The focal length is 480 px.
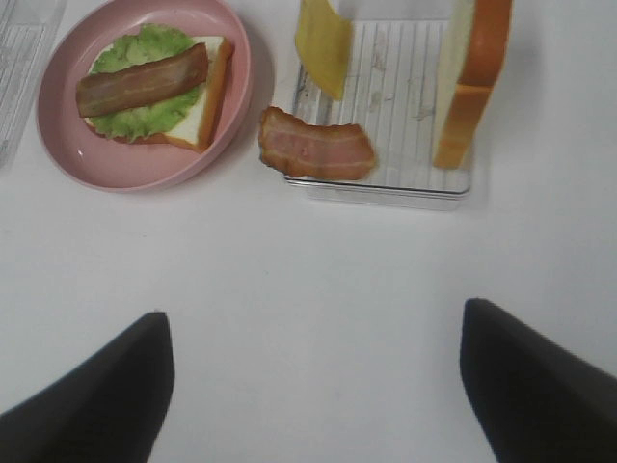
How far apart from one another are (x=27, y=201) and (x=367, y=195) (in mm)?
313

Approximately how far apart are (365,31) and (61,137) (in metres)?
0.289

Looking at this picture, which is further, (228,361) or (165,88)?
(165,88)

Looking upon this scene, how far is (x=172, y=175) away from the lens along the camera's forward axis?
15.21 inches

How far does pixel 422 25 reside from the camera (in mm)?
419

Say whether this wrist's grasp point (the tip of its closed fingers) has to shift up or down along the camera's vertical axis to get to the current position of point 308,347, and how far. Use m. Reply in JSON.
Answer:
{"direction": "down", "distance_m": 0.067}

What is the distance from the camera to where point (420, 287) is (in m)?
0.351

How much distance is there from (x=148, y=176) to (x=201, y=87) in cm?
8.9

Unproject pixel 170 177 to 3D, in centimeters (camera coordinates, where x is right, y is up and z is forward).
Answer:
(-11.1, 3.0, 38.6)

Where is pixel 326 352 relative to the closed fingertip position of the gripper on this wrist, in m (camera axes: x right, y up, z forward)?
(0.012, -0.069, 0.230)

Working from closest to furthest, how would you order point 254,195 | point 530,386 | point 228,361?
point 530,386, point 228,361, point 254,195

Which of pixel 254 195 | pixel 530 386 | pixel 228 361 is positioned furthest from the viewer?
pixel 254 195

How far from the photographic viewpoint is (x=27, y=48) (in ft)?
1.662

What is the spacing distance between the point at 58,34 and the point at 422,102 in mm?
382

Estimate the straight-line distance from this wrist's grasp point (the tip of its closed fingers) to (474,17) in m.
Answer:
0.218

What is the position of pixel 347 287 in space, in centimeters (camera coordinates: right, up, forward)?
(2.9, -5.6, 36.2)

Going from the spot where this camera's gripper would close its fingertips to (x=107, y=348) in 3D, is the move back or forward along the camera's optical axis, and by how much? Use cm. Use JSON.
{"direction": "back", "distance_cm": 2.4}

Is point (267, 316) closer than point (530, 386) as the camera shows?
No

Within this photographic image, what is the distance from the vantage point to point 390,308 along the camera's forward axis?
1.150 ft

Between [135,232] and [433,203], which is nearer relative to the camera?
[433,203]

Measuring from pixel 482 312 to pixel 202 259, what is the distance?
0.311 m

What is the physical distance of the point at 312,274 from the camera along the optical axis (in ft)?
1.216

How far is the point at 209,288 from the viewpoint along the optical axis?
0.384m

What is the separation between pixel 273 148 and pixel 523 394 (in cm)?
25.5

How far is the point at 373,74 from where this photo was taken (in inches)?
16.29

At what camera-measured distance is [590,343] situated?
0.318 metres

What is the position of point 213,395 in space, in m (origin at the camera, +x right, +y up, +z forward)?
(-0.070, -0.134, 0.358)
